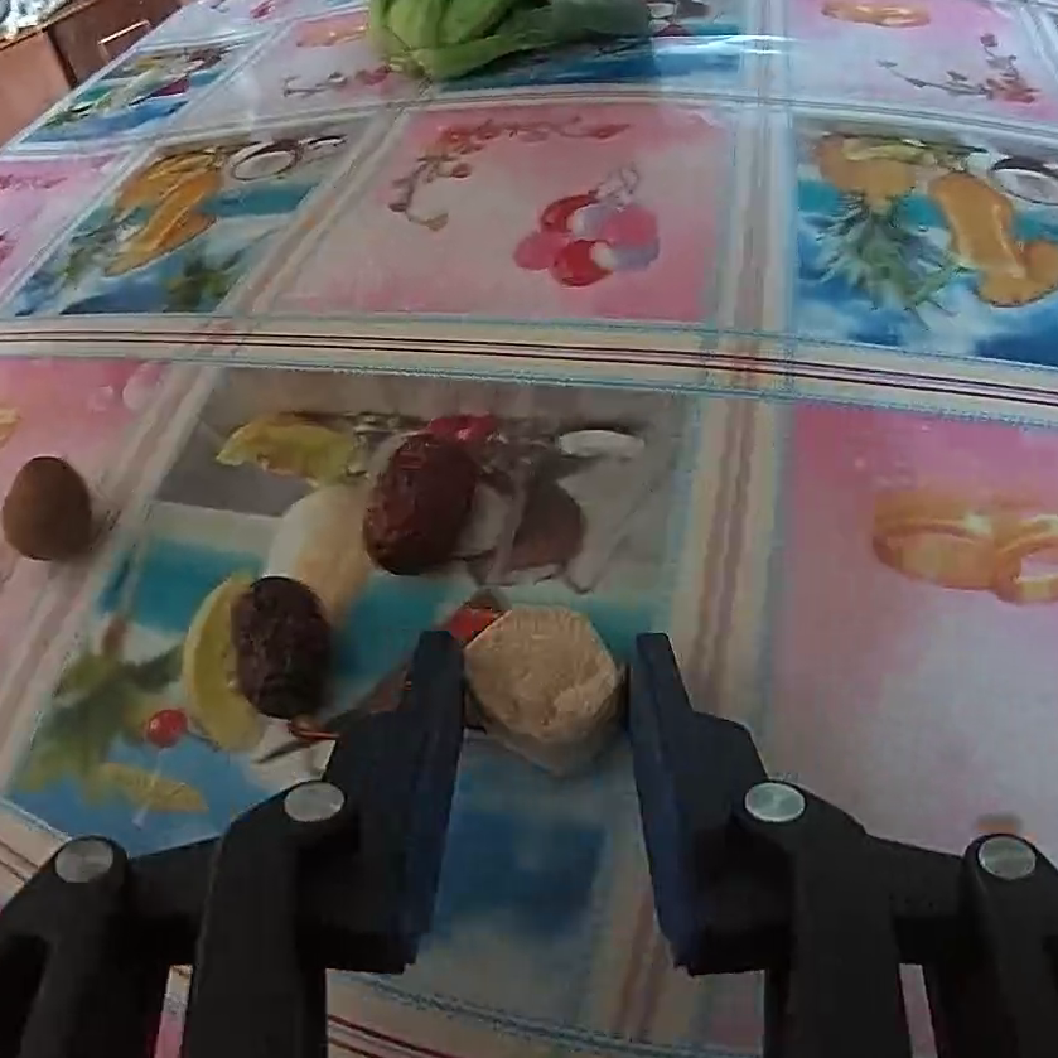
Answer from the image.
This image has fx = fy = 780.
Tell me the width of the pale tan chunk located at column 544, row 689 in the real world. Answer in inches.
0.9
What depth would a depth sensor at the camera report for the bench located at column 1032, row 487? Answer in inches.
5.4
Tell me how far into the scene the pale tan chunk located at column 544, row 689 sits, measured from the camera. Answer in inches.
4.4
